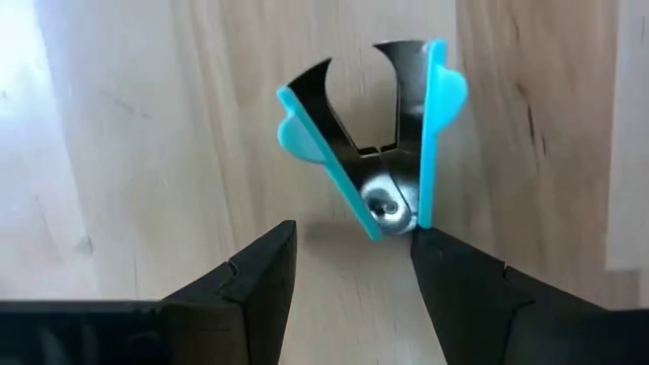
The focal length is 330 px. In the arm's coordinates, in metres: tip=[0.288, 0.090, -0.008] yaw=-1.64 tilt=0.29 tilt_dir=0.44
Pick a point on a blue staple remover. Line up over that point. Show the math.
Blue staple remover: at (406, 167)
Where the gripper would land: (357, 242)
Gap right in the image ~ 0.014 m
Gap up in the image ~ 0.025 m
Image right, in the arm's axes = (cos(yaw), sin(yaw)) = (cos(-1.64), sin(-1.64)) = (-0.069, -0.998)
Image up, in the arm's axes = (-sin(yaw), cos(yaw)) = (0.998, -0.069)
Move = gap right * image right + gap up * image up = 0.014 * (-0.069, -0.998) + 0.025 * (0.998, -0.069) = (0.024, -0.016) m
New position = tip + move = (0.288, 0.090) + (0.024, -0.016) = (0.312, 0.074) m
Length of the move = sqrt(0.024**2 + (-0.016)**2) = 0.029 m
Lined up before moving (within 0.02 m)? 0.029 >= 0.02, so no
